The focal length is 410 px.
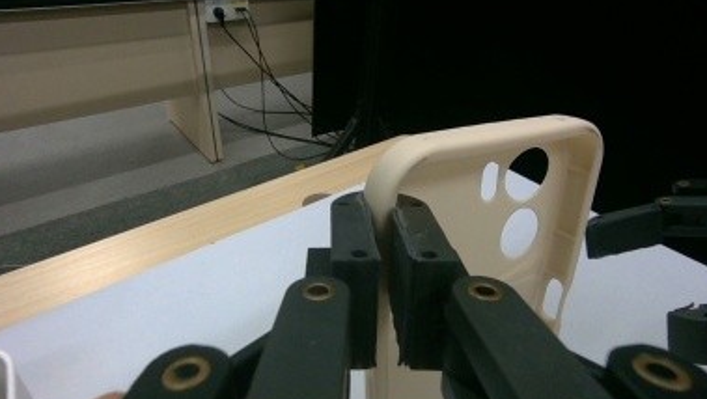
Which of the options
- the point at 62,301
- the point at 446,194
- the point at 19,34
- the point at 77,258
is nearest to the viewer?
the point at 446,194

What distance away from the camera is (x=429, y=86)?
4.365 ft

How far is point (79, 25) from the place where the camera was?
1.267 meters

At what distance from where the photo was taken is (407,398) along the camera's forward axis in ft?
0.514

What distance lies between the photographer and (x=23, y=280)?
38.2 centimetres

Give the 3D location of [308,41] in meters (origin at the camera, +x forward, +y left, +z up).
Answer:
(1.770, 0.196, 0.691)

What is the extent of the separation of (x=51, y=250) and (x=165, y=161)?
625 mm

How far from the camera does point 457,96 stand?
125.5 centimetres

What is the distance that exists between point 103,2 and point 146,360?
3.153ft

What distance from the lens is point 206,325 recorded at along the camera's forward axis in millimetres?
333

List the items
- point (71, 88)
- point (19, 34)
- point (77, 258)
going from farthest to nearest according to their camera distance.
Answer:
point (71, 88) → point (19, 34) → point (77, 258)

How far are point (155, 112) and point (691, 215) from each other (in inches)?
95.27

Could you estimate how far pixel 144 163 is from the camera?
1797mm

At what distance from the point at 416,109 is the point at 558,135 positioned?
128.7cm

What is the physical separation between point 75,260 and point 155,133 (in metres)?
1.815

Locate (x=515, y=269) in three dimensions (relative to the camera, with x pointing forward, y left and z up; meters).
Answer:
(0.199, -0.079, -0.034)

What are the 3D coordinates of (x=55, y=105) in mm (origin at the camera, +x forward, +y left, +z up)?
(1349, 1021, 323)

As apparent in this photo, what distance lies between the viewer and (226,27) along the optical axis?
4.966ft

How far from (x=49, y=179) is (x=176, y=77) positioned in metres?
0.717

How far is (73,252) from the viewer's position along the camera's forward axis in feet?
1.374

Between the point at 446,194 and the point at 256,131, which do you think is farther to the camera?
the point at 256,131

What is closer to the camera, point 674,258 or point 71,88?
point 674,258

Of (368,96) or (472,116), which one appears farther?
(368,96)
